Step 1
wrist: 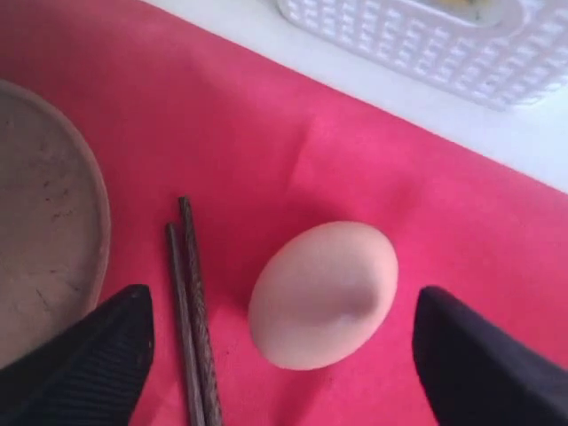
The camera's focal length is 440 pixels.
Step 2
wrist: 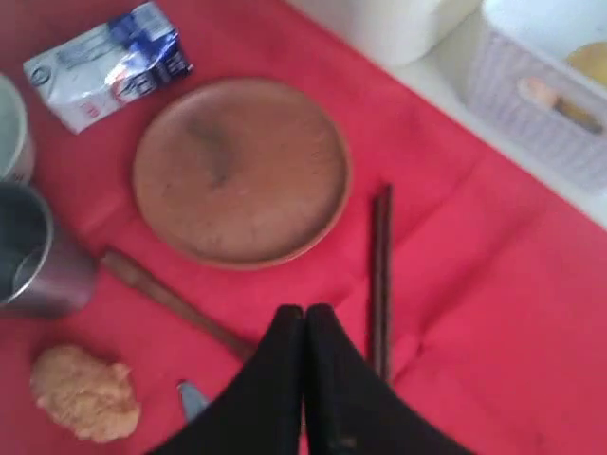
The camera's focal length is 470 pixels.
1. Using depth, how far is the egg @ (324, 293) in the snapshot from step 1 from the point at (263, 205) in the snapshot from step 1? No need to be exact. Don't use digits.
five centimetres
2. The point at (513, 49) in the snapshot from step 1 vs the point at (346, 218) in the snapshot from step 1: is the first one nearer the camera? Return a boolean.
true
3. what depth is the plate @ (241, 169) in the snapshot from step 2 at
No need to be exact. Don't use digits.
thirty-three centimetres
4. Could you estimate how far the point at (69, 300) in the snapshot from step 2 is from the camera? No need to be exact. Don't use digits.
twenty-eight centimetres
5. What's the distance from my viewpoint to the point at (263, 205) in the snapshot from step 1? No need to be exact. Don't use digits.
eighteen centimetres
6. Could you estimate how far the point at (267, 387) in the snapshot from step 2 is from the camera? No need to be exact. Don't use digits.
eight centimetres
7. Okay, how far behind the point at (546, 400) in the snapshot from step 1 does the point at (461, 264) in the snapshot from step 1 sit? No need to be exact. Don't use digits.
ten centimetres
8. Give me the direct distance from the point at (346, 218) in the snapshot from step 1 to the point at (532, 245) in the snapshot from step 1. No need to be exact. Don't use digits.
seven centimetres
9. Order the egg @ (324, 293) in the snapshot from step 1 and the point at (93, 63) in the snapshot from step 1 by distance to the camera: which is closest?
the egg @ (324, 293) in the snapshot from step 1
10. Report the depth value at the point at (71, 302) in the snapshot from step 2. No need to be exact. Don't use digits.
twenty-eight centimetres
